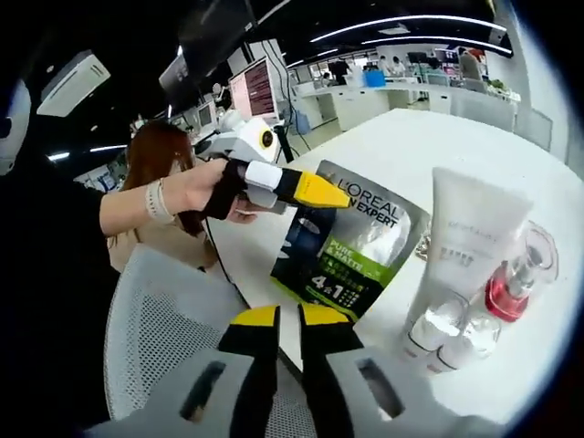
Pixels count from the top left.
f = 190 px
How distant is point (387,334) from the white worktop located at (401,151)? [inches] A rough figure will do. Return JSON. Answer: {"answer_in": 19}
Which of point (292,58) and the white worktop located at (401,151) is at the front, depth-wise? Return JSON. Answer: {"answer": "white worktop located at (401,151)"}
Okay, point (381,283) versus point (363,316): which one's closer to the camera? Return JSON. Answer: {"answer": "point (381,283)"}
